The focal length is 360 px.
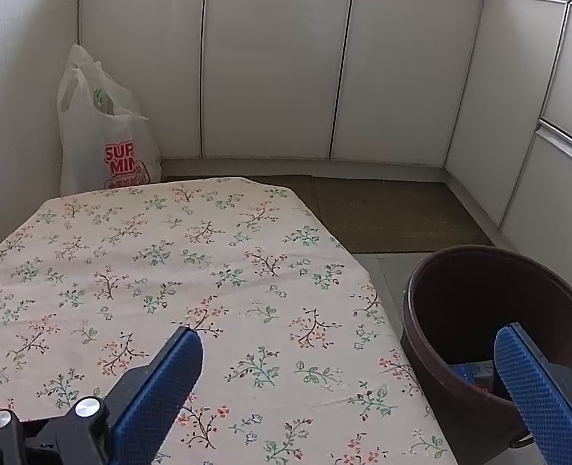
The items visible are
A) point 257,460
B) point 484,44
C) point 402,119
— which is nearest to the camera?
point 257,460

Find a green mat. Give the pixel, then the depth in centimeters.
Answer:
[392, 210], 106.1 centimeters

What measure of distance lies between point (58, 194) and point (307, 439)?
940 millimetres

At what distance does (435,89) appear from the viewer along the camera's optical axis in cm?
99.5

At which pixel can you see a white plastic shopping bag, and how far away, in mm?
(103,134), 832 mm

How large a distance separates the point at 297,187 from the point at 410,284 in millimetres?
802

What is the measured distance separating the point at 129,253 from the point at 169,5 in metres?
0.757

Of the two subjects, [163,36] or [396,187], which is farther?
[396,187]

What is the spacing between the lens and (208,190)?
23.58 inches

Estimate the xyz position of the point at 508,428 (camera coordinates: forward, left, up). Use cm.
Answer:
(26.7, -20.8, -19.6)

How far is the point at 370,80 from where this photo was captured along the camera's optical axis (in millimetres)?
982

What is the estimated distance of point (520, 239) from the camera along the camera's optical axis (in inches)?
29.58

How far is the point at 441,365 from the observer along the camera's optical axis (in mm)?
291

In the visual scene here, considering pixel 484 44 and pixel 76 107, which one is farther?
pixel 484 44

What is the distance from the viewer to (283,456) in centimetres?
25.5

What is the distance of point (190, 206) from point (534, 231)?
0.734 meters

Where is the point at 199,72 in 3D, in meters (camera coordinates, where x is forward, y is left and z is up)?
(0.950, 0.262, 0.451)

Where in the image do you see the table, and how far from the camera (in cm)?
[149,265], 44.1 cm

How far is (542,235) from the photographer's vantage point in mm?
663

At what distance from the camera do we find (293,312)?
1.276ft
